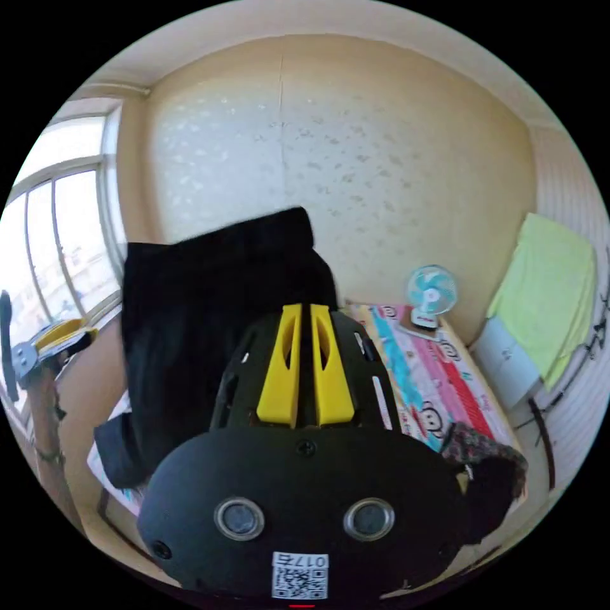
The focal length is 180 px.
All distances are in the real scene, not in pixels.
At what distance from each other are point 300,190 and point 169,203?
119.5cm

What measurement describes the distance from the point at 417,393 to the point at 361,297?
0.879 metres

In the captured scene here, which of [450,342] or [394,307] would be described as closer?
[450,342]

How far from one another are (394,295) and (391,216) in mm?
642

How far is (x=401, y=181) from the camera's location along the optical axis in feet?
3.082

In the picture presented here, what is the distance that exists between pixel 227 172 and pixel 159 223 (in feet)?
2.887

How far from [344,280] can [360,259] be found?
0.695 ft

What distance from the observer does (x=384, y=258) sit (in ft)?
4.095

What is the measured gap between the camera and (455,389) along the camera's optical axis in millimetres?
699

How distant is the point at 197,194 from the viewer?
111.4cm

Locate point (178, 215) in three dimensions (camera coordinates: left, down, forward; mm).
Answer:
(1111, -841, 1214)

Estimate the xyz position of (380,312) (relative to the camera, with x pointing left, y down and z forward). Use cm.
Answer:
(-62.7, 1.1, 138.2)

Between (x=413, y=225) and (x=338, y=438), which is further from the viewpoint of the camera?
(x=413, y=225)

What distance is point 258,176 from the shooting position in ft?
3.387

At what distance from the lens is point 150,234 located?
125.9 centimetres

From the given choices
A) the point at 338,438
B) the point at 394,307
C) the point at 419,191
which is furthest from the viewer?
the point at 394,307

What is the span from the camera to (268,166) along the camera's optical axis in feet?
3.259

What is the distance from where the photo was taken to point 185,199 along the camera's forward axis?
1135 mm

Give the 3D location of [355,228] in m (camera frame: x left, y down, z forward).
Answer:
(-0.372, -0.592, 1.173)

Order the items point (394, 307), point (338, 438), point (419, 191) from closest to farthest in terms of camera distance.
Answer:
1. point (338, 438)
2. point (419, 191)
3. point (394, 307)

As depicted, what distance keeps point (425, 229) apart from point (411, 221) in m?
0.135

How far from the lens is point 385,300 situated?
142.3cm
